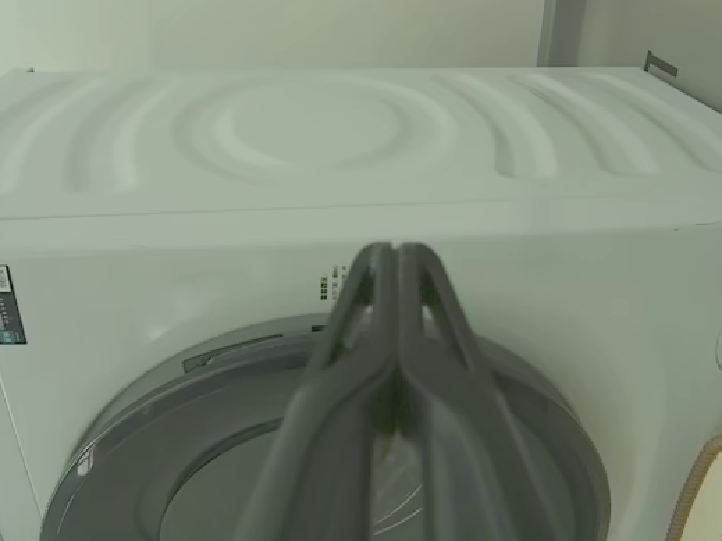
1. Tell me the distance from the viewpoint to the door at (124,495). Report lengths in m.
0.537m
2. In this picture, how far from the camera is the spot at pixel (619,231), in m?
0.506m
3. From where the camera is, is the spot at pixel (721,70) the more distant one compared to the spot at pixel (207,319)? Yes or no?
yes
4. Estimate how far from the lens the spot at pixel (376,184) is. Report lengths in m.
0.567m
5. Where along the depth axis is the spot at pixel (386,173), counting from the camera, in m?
0.592m
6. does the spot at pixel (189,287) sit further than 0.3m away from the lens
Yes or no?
yes
